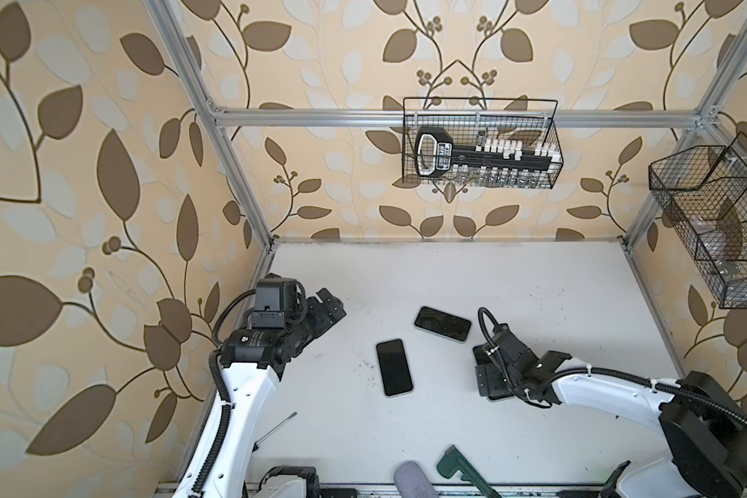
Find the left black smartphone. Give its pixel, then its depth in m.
(396, 378), 0.925 m
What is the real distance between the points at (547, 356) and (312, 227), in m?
0.861
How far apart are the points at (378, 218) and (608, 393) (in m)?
0.852
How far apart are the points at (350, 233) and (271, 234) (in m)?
0.266
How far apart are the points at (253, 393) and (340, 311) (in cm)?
25.2
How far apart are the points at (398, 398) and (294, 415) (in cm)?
23.9
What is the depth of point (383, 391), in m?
0.908
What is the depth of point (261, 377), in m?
0.487
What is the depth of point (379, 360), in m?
0.954
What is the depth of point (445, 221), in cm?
121.3
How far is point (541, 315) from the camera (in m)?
1.059
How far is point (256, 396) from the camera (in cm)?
47.3
